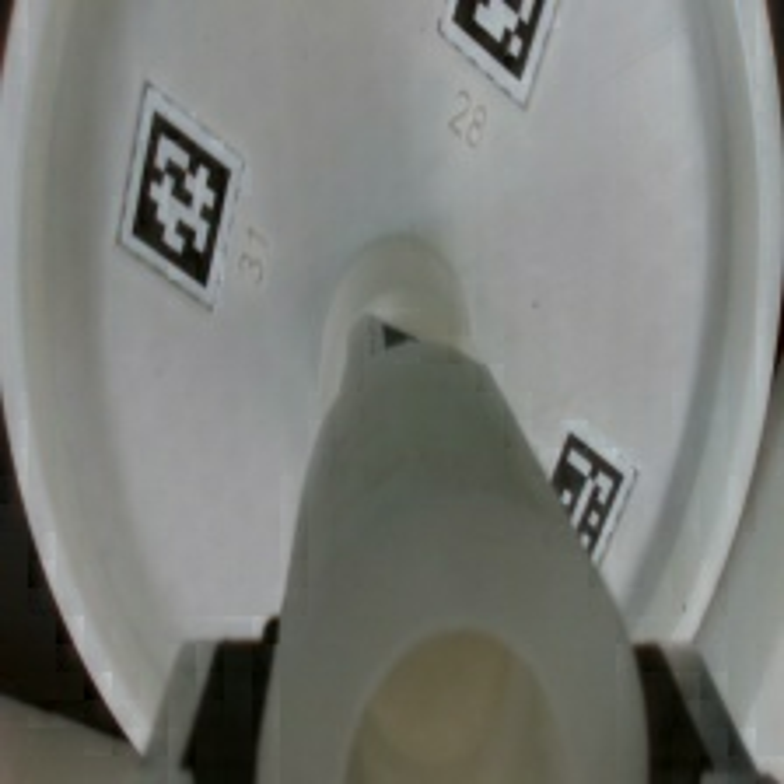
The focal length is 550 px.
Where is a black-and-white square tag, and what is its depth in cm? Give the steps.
Pixel: (183, 183)
Edge pixels: (130, 186), (233, 206)
Apparent size = √((233 - 130)² + (206 - 186)²) = 105 px
Real size ≈ 2.6 cm
Distance = focal length × real size / apparent size = 550 × 2.6 / 105 = 13.6 cm
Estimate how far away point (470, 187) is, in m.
0.147
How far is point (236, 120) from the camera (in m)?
0.140
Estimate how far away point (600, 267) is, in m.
0.154
